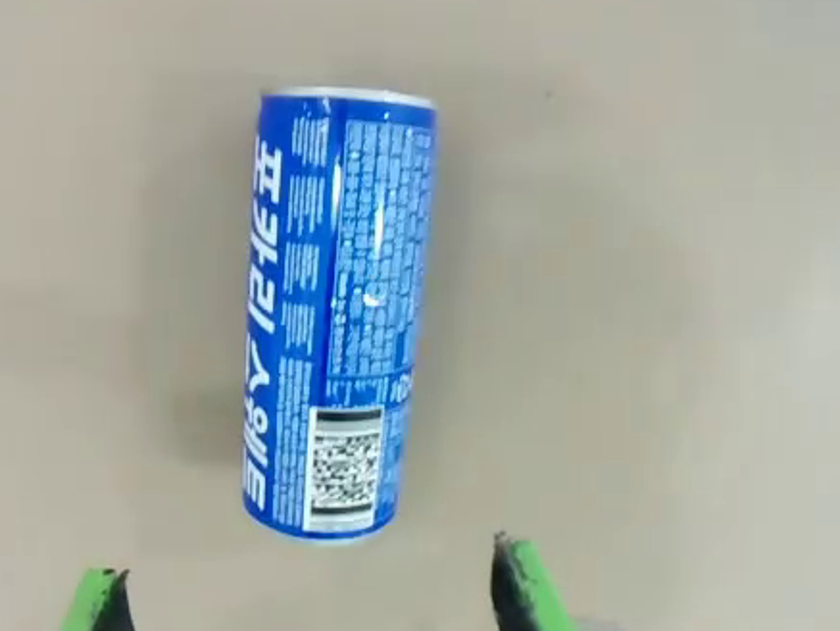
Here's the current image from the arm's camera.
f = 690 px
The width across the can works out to 5.1 centimetres.
